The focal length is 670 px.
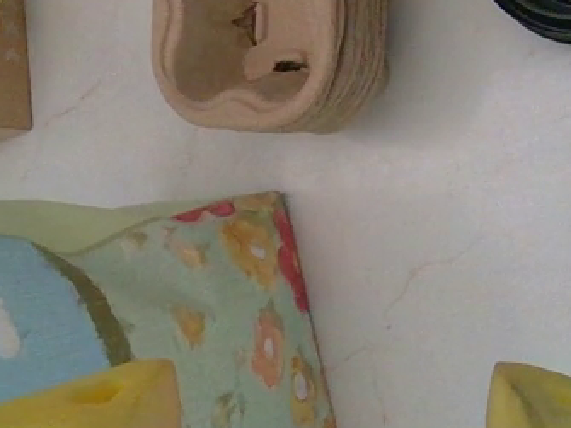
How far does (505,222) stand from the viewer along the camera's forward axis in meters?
0.298

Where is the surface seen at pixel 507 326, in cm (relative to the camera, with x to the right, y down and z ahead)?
(9.9, 5.0, 30.0)

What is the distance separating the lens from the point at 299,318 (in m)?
0.351

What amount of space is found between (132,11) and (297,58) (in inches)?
7.41

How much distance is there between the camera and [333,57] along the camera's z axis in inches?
10.08

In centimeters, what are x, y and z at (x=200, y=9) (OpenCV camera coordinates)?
(-4.0, -9.7, 31.4)

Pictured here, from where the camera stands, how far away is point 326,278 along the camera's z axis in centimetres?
36.0

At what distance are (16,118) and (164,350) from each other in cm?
32.4

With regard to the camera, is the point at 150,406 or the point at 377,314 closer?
the point at 150,406

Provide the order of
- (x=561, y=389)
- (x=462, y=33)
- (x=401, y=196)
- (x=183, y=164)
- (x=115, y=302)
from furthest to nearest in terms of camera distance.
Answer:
(x=183, y=164)
(x=401, y=196)
(x=462, y=33)
(x=115, y=302)
(x=561, y=389)

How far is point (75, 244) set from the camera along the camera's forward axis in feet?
0.917

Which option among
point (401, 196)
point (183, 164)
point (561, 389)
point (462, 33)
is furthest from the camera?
point (183, 164)

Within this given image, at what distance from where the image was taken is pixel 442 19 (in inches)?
12.27

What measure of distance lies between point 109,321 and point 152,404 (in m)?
0.172

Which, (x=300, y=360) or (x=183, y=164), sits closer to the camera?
(x=300, y=360)

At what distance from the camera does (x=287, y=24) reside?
0.318 metres

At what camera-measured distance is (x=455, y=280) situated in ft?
1.031

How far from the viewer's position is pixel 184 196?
1.391 ft

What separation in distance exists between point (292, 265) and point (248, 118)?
0.335 feet

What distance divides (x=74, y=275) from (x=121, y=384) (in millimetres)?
183

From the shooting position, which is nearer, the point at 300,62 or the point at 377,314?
the point at 300,62

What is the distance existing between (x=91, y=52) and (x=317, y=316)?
258 millimetres

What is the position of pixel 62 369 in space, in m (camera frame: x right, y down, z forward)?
(-0.074, 0.051, 0.232)
